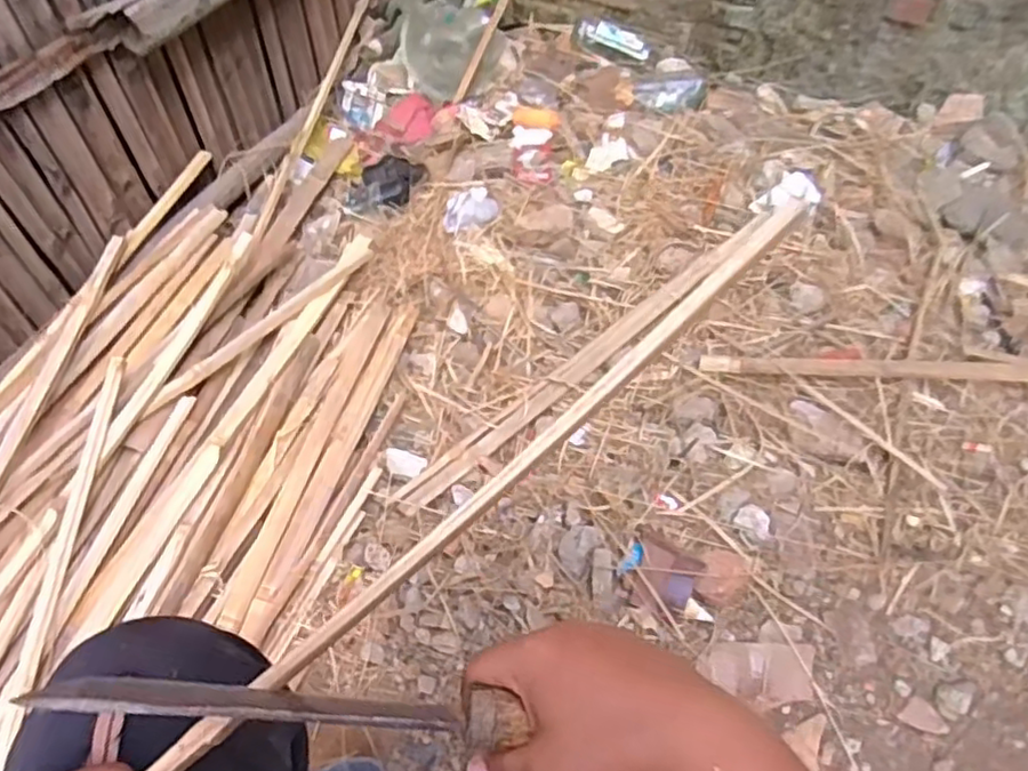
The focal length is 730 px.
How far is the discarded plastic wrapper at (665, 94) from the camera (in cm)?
133.8
